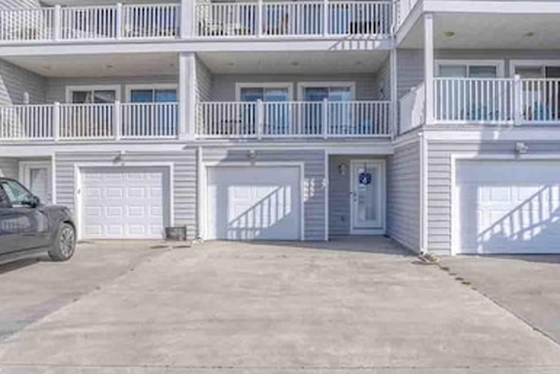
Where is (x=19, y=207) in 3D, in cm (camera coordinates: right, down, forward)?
(-452, 35, 830)

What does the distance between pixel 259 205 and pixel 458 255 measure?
5.43m

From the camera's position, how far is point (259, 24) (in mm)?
12853

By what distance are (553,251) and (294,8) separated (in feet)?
29.5

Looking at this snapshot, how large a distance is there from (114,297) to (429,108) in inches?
287

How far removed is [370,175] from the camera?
13965 millimetres

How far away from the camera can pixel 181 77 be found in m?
13.0

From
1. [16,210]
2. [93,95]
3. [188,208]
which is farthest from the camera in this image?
[93,95]

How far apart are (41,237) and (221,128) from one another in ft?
19.6

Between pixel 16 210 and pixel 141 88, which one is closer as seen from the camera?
pixel 16 210

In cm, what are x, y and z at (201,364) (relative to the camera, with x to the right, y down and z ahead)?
(-70, 159, 425)

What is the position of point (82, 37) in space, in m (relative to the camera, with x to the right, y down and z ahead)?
(-5.58, -4.24, 13.48)

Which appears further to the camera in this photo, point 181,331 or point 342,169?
point 342,169

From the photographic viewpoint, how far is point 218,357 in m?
4.42

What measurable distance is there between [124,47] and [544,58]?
38.0 feet

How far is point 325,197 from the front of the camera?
1288 centimetres

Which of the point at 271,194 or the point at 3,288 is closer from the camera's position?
the point at 3,288

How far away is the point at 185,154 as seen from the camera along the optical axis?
42.8 ft

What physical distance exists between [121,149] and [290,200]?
16.0 feet

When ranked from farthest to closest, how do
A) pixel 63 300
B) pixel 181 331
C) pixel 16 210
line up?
pixel 16 210, pixel 63 300, pixel 181 331

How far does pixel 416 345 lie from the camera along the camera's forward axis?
4652mm

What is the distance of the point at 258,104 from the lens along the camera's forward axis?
12949mm

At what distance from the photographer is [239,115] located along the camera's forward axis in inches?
526
